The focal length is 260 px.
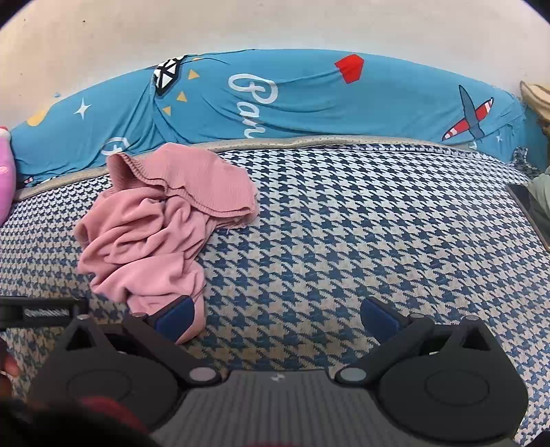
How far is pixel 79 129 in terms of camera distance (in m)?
0.366

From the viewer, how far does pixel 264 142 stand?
0.402 meters

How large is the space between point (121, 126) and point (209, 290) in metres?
0.370

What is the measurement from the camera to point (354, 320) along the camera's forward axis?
208mm

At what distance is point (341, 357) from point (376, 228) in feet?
0.504

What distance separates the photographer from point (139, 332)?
7.0cm

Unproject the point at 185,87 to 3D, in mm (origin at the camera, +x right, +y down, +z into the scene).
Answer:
(-156, -256, 360)

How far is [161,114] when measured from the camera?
0.376m

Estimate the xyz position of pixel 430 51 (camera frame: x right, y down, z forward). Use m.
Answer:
(0.336, -0.411, 0.369)

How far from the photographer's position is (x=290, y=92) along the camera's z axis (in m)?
0.375

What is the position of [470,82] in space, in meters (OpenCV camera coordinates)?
(0.424, -0.341, 0.356)

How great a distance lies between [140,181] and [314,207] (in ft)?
0.645

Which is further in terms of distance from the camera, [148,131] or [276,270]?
[148,131]

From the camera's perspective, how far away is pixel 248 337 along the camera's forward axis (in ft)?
0.681

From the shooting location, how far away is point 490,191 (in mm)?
319

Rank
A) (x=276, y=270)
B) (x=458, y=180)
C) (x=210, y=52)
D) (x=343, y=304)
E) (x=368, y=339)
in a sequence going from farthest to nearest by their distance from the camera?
(x=210, y=52) > (x=458, y=180) > (x=276, y=270) > (x=343, y=304) > (x=368, y=339)

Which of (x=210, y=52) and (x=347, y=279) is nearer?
(x=347, y=279)

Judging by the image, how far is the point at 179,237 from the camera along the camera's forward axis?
8.62 inches

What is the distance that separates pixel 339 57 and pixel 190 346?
0.471m

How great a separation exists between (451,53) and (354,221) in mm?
513

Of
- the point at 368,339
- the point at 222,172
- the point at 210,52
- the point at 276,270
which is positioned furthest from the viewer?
the point at 210,52

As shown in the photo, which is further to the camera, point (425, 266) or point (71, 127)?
point (71, 127)

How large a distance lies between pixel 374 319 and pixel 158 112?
0.448m
